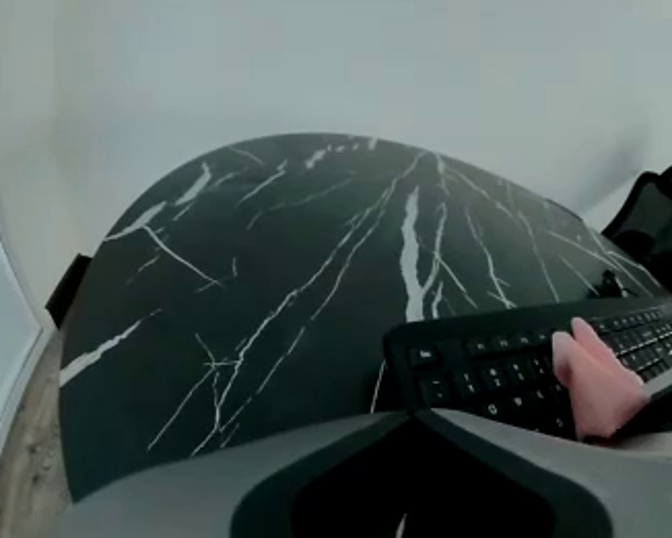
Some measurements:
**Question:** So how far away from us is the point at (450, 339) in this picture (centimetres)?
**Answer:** 16.8 centimetres.

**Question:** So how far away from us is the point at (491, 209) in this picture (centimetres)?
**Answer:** 43.1 centimetres.

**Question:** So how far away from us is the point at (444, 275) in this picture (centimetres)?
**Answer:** 26.8 centimetres.

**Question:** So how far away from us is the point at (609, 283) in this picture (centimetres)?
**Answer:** 28.5 centimetres.

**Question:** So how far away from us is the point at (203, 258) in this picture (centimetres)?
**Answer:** 22.4 centimetres.

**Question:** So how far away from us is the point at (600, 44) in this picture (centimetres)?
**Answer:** 59.4 centimetres.

